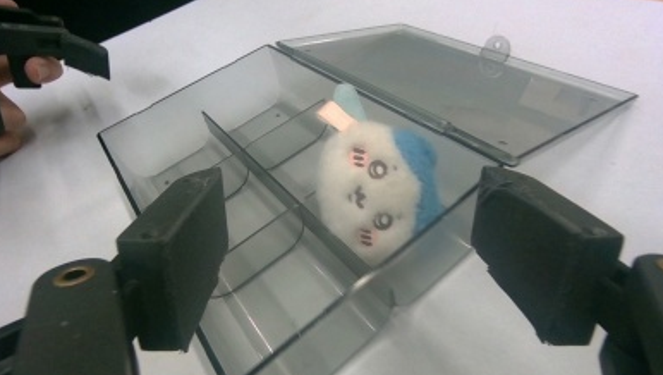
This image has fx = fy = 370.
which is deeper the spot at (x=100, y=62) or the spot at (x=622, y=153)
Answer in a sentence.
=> Of the spot at (x=100, y=62) and the spot at (x=622, y=153), the camera is farther from the spot at (x=100, y=62).
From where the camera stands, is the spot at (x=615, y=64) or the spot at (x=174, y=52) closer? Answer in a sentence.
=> Out of the spot at (x=615, y=64) and the spot at (x=174, y=52), closest to the camera is the spot at (x=615, y=64).
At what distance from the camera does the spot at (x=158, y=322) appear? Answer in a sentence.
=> Relative to the camera, the spot at (x=158, y=322) sits at a depth of 6.7 centimetres.
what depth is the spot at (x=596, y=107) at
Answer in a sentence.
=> The camera is separated from the spot at (x=596, y=107) by 21.5 centimetres.
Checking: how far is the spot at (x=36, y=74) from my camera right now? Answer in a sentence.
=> The camera sees the spot at (x=36, y=74) at a depth of 28.0 centimetres.
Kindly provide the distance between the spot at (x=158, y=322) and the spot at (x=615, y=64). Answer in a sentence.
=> distance from the spot at (x=158, y=322) to the spot at (x=615, y=64) is roughly 28.9 centimetres
